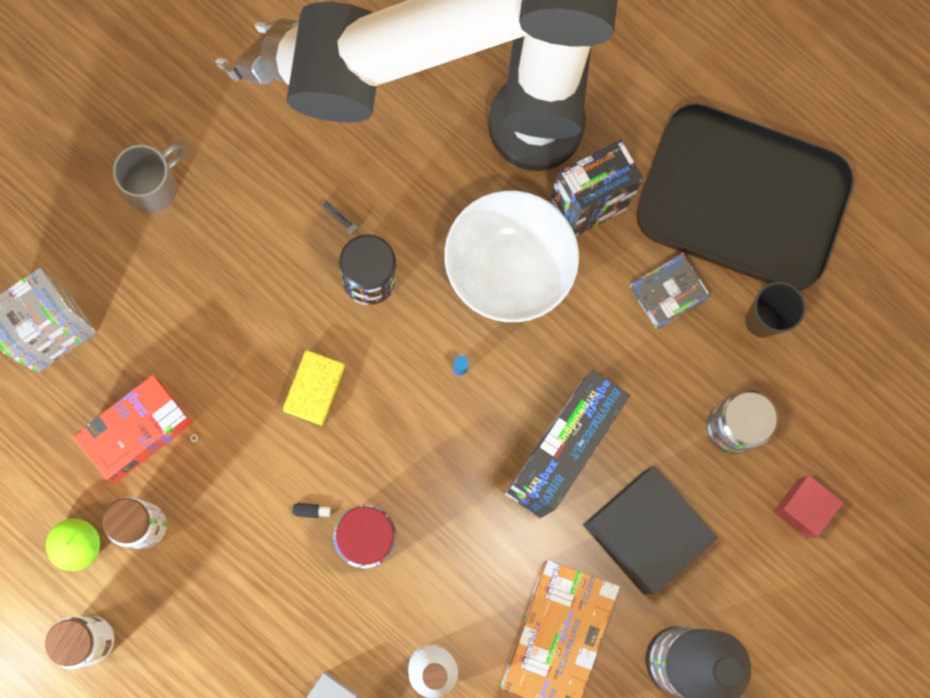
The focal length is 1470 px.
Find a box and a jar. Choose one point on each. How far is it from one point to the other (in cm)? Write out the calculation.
Box: pixel (132, 430), depth ≈ 190.6 cm
Jar: pixel (134, 523), depth ≈ 182.2 cm
Difference across the image ≈ 11.2 cm
Depth difference = 190.6 - 182.2 = 8.4 cm
Distance = √(difference across the image² + depth difference²) = √(11.2² + 8.4²) = 14.0 cm
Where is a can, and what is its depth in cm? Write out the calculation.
Pixel: (368, 269)
Edge pixels: (340, 269), (396, 269)
Size in pixels = 396 - 340 = 56 px
True size ≈ 7.2 cm
Depth = focal length · true size / size in pixels = 1470 · 7.2 / 56 = 189.0 cm
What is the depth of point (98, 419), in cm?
190.6
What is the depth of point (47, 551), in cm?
190.0
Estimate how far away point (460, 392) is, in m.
2.000
